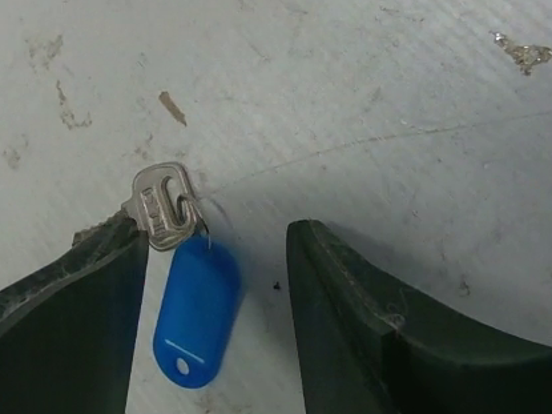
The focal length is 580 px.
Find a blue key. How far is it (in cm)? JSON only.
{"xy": [201, 289], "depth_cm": 16.5}
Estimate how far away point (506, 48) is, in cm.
12.4
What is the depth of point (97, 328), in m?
0.095
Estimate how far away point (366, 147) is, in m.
0.141
